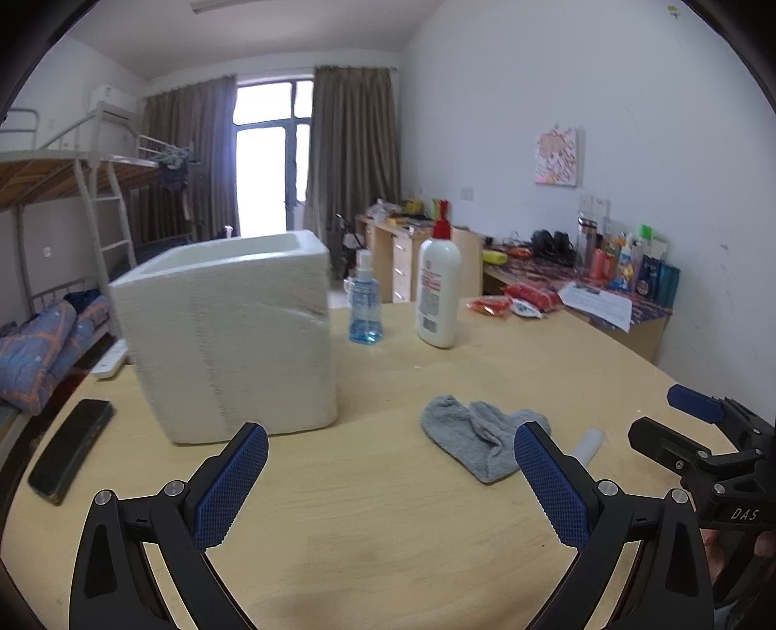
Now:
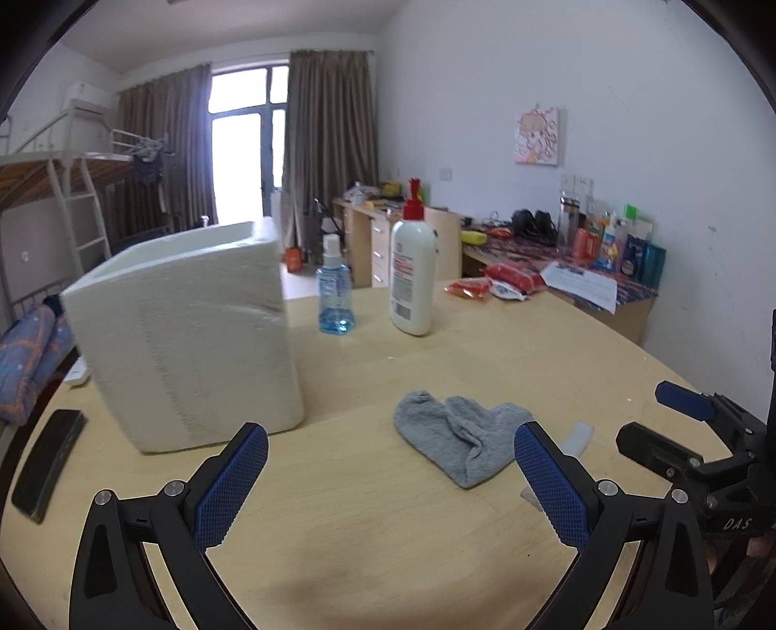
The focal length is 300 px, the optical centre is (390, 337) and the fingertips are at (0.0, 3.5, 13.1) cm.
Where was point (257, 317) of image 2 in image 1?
[305, 320]
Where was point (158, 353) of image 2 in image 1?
[207, 347]
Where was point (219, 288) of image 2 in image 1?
[271, 291]
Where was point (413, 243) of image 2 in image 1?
[441, 260]
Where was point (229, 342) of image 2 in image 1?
[276, 341]
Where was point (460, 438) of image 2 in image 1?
[483, 439]
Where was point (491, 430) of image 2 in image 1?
[510, 432]
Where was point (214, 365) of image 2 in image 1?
[259, 362]
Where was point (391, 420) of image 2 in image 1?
[419, 421]
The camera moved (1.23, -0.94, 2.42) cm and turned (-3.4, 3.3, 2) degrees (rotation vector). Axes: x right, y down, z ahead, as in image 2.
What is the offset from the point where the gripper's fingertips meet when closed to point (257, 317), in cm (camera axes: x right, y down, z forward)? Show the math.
Same point in image 1: (305, 320)
Lens distortion: too large to triangulate
Estimated depth ≈ 18.6 cm
Right of the camera ≈ -8.9 cm
Down from the camera ≈ -1.3 cm
Offset = (right, down, depth) - fingertips = (-8.9, -1.3, 18.6) - (0.0, 3.5, 13.1) = (-8.9, -4.8, 5.5) cm
If I closed now, would that point be between the fingertips? no
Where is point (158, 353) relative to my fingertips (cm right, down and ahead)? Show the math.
Same point in image 1: (207, 347)
Lens distortion: too large to triangulate
Estimated depth ≈ 16.1 cm
Right of the camera ≈ -16.1 cm
Down from the camera ≈ 1.1 cm
Offset = (right, down, depth) - fingertips = (-16.1, 1.1, 16.1) - (0.0, 3.5, 13.1) = (-16.1, -2.4, 3.0) cm
If I closed now, would that point be between the fingertips? no
